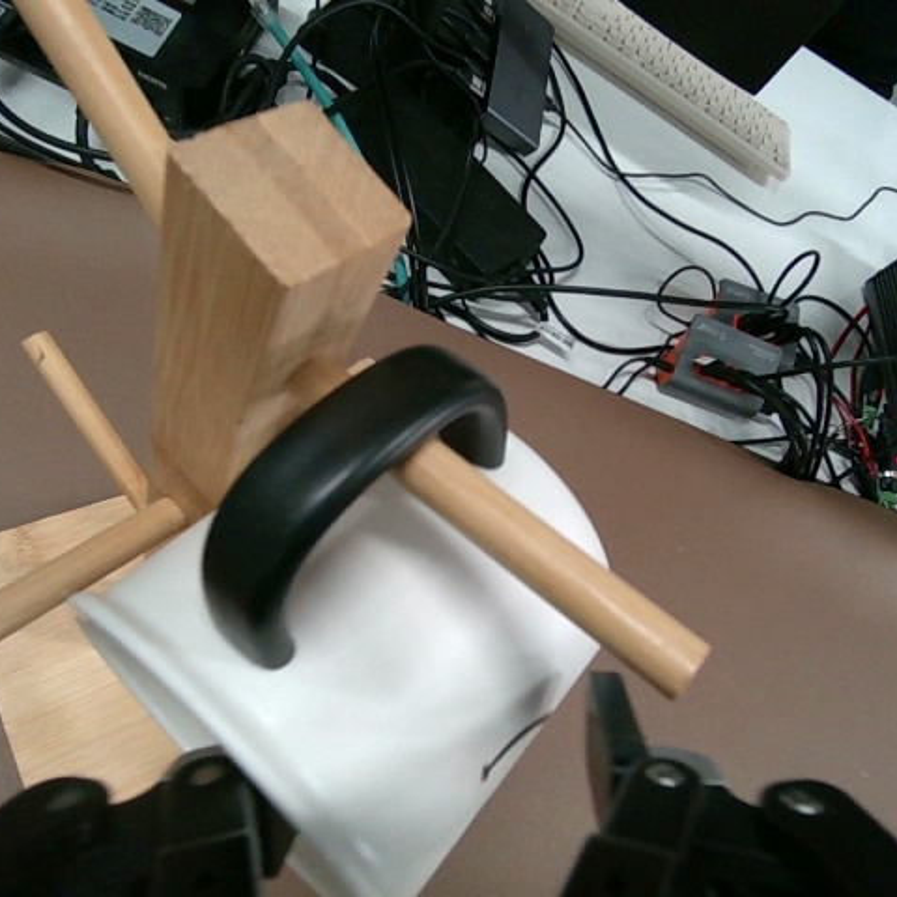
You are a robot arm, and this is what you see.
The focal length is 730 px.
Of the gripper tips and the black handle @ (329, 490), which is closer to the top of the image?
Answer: the black handle @ (329, 490)
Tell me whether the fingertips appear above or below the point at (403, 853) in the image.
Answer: above
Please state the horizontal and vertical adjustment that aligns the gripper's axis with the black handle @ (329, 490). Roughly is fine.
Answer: 14 mm to the left / 62 mm up
